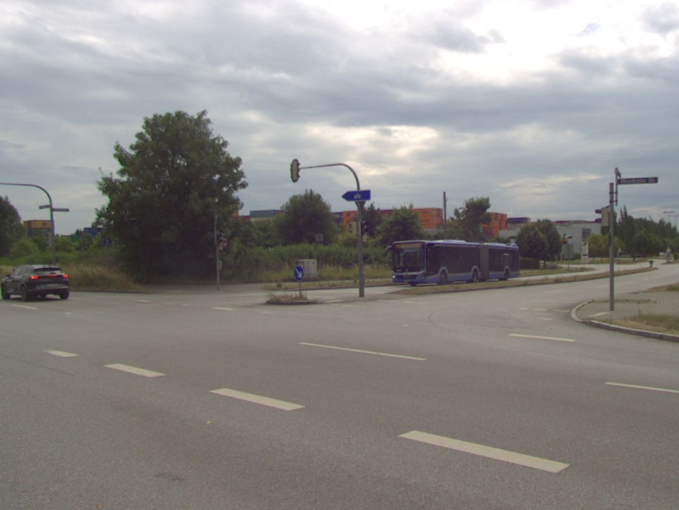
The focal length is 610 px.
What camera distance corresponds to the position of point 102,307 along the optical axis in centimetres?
2185

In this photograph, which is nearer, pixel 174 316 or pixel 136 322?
pixel 136 322

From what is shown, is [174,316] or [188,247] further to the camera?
[188,247]

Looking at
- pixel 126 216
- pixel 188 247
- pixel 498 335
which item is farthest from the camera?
pixel 188 247

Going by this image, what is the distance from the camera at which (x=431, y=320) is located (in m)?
16.0

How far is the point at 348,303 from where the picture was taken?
22.6 m

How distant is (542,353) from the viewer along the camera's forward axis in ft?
33.0

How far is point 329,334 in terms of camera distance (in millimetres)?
12868

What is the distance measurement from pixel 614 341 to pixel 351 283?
2849cm

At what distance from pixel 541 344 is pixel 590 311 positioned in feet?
24.7

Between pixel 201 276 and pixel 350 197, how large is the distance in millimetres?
16414

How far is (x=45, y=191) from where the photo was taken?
119ft

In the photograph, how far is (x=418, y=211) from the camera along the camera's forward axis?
63426 mm

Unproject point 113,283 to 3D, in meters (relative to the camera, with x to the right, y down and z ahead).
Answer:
(-12.09, 1.54, 33.52)

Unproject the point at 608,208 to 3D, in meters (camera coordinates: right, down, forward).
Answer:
(8.22, -1.36, 18.39)

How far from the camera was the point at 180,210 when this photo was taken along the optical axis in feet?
127

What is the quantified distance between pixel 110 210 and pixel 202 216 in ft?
18.0

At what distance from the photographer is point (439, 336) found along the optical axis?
12406 millimetres

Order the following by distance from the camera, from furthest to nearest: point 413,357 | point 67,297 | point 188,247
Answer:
1. point 188,247
2. point 67,297
3. point 413,357

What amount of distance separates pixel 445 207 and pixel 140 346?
5202 cm

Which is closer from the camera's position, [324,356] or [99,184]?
[324,356]

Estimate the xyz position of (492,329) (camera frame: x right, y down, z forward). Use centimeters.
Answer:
(346, 163, 1367)

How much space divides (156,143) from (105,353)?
29425 millimetres
